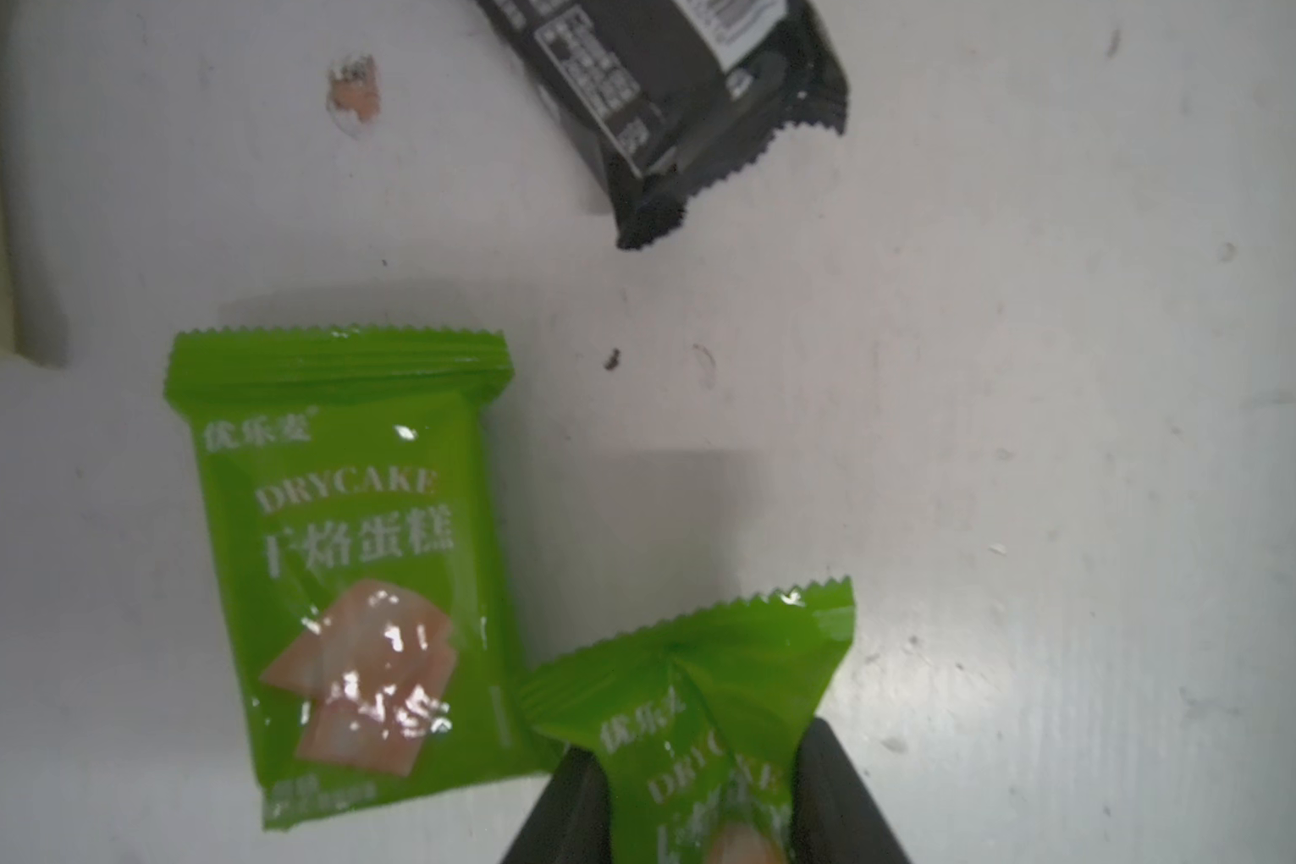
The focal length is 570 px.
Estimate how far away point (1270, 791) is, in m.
0.12
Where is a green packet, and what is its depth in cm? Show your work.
Position in the image: (333, 419)
Edge pixels: (327, 329), (429, 793)
Span in the image = sqrt((429 - 327)**2 + (793 - 329)**2) = 475 px
Physical span ~ 7.9 cm
Depth = focal length * physical span / span in the image = 570 * 7.9 / 475 = 9.5 cm
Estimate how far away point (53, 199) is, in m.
0.10
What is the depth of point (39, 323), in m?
0.10
